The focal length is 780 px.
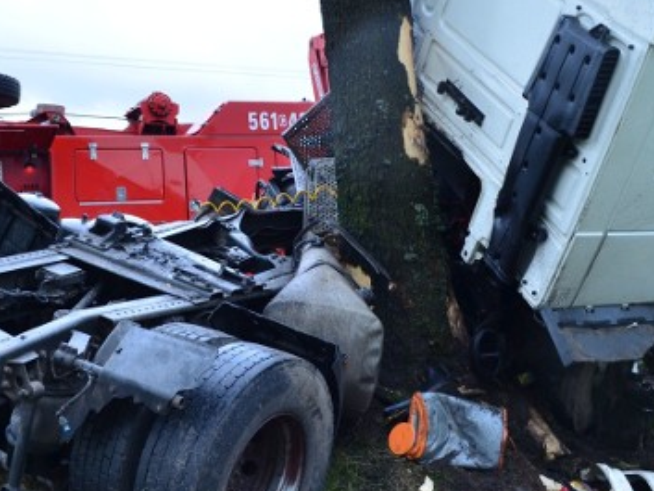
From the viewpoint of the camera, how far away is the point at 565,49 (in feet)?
11.1

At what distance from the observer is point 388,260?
406 centimetres

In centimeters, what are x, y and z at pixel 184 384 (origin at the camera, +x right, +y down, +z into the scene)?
(-43, 42, 237)

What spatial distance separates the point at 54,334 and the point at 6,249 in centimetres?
159

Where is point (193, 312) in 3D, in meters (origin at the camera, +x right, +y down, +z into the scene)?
(-0.54, 0.27, 3.12)

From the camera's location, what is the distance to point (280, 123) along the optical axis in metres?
9.02

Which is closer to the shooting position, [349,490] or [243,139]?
[349,490]

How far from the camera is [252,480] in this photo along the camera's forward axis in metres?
2.90

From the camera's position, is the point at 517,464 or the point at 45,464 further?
the point at 517,464

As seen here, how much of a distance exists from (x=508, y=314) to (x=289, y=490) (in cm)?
185

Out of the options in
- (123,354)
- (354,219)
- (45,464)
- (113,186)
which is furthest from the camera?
(113,186)

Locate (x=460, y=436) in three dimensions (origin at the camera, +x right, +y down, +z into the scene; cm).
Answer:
(60, 86, 367)

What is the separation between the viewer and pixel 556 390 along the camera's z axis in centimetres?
421

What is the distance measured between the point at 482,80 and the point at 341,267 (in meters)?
1.18

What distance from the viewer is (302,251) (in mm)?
4181

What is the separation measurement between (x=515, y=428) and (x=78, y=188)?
536 centimetres

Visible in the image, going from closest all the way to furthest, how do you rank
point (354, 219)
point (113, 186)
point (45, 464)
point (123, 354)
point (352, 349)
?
1. point (123, 354)
2. point (45, 464)
3. point (352, 349)
4. point (354, 219)
5. point (113, 186)

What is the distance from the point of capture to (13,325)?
323cm

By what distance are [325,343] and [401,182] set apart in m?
1.22

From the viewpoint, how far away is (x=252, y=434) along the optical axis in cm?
256

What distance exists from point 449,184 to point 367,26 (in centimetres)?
98

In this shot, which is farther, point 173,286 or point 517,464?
point 517,464

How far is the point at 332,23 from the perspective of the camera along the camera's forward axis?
13.4 feet
